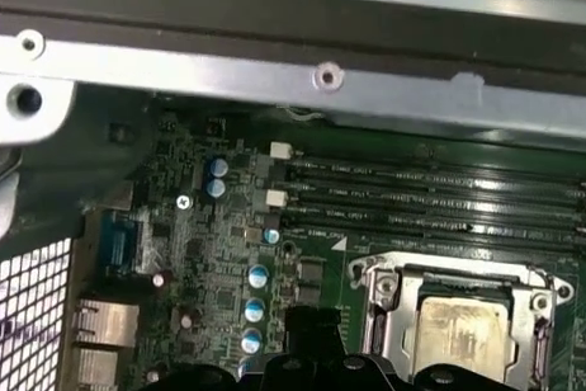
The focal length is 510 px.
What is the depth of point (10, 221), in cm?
9.8
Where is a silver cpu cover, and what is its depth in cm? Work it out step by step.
Position in the image: (476, 315)
Edges: (366, 312), (550, 331)
Span in the image = √((550 − 366)² + (331 − 312)²) = 185 px
Actual span ≈ 8.2 cm
Distance = focal length × actual span ÷ span in the image = 510 × 8.2 ÷ 185 = 22.6 cm
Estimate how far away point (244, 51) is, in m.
0.08
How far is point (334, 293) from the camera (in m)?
0.23
